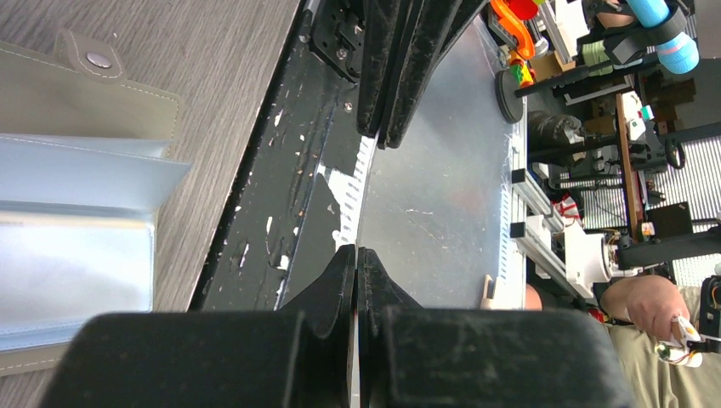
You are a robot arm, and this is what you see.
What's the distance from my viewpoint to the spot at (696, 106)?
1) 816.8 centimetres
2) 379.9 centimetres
2) 379.9 centimetres
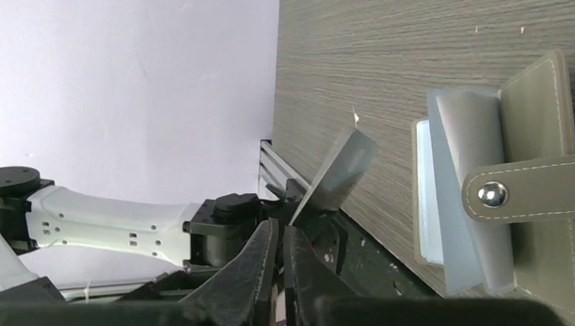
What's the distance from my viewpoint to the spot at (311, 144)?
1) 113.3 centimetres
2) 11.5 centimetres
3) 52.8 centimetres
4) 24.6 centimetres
3) 52.8 centimetres
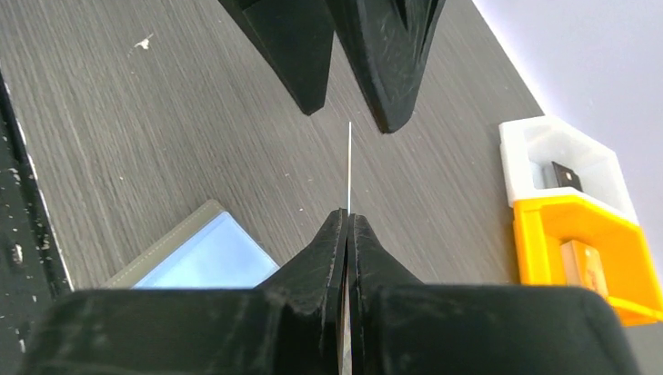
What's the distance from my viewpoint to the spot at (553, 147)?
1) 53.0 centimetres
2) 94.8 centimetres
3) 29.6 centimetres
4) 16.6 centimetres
1) 53.0 centimetres
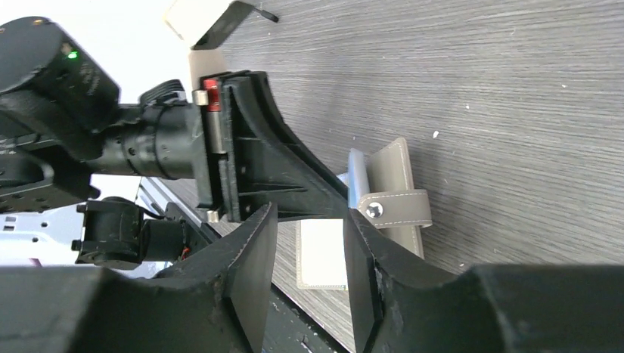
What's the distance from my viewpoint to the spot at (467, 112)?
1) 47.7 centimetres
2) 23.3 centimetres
2) 23.3 centimetres
